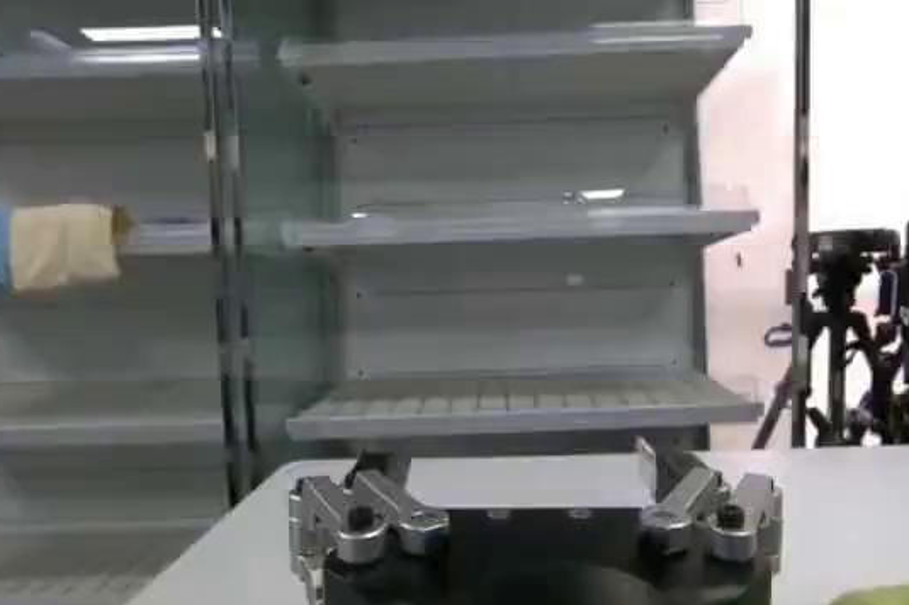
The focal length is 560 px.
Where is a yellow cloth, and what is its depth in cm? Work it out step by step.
Location: (60, 235)
Endpoints: (11, 250), (114, 242)
Size in pixels = sqrt((114 - 11)^2 + (250 - 242)^2) = 103 px
Real size ≈ 18.8 cm
Depth = focal length * real size / size in pixels = 560 * 18.8 / 103 = 102.2 cm
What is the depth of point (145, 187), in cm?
139.3
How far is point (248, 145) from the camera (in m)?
0.961
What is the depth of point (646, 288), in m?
1.403
